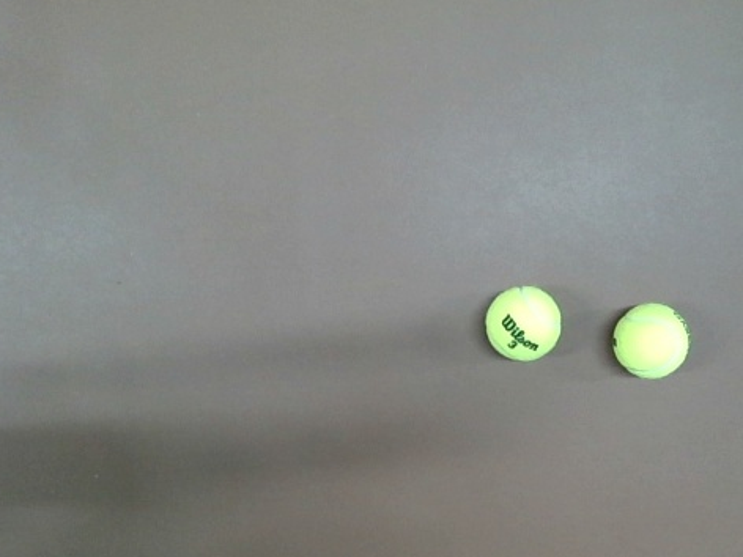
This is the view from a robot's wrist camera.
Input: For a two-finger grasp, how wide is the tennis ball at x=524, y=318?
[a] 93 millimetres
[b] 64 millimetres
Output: b
